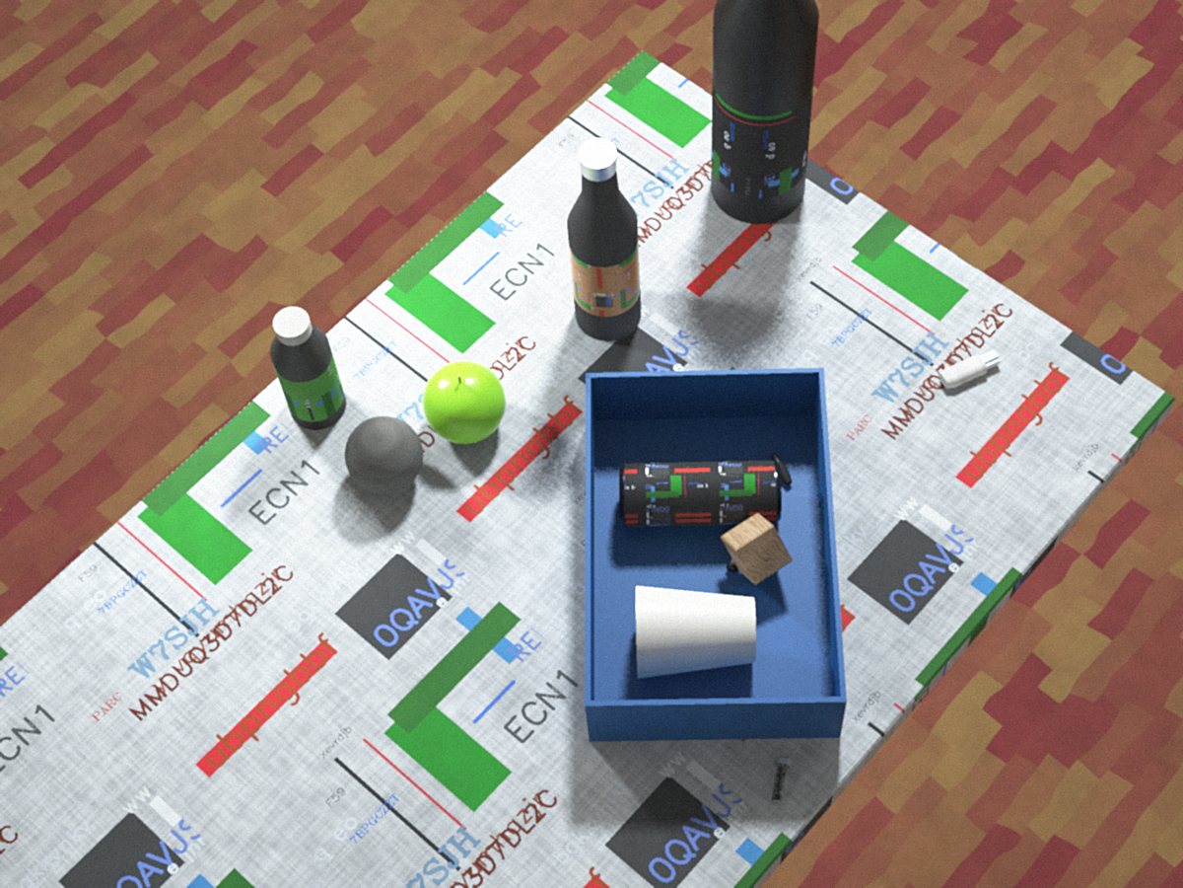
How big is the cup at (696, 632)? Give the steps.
Physical span ≈ 9.4 cm
Opposite edges: (636, 632), (755, 632)
Span in the image = 755 - 636 = 119 px
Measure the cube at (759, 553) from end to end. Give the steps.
Physical span ≈ 4.7 cm
Opposite edges: (741, 524), (772, 573)
Span in the image = √((772 - 741)² + (573 - 524)²) = 58 px
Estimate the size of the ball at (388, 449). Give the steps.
Physical span ≈ 6.4 cm
Opposite edges: (356, 482), (410, 427)
Span in the image = √((410 - 356)² + (482 - 427)²) = 77 px
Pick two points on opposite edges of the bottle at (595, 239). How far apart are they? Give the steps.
Physical span ≈ 5.9 cm
Opposite edges: (567, 241), (637, 237)
Span in the image = √((637 - 567)² + (241 - 237)²) = 70 px
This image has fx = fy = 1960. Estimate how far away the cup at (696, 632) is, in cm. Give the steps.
Depth = focal length · physical span / span in the image = 1960 · 9.4 / 119 = 154.8 cm
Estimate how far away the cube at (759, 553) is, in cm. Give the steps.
Depth = focal length · physical span / span in the image = 1960 · 4.7 / 58 = 158.8 cm
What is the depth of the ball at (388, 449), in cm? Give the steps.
Depth = focal length · physical span / span in the image = 1960 · 6.4 / 77 = 162.9 cm
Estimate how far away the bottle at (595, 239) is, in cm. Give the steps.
Depth = focal length · physical span / span in the image = 1960 · 5.9 / 70 = 165.2 cm
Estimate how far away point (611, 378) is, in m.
1.649
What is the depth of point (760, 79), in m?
1.634
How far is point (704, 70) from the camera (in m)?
3.117
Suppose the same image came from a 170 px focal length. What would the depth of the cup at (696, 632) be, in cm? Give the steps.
Depth = focal length · physical span / span in the image = 170 · 9.4 / 119 = 13.4 cm
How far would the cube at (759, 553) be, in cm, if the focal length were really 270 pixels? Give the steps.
Depth = focal length · physical span / span in the image = 270 · 4.7 / 58 = 21.9 cm
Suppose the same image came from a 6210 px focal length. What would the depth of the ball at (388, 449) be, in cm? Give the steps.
Depth = focal length · physical span / span in the image = 6210 · 6.4 / 77 = 516.2 cm
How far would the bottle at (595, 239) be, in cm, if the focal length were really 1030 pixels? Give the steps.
Depth = focal length · physical span / span in the image = 1030 · 5.9 / 70 = 86.8 cm
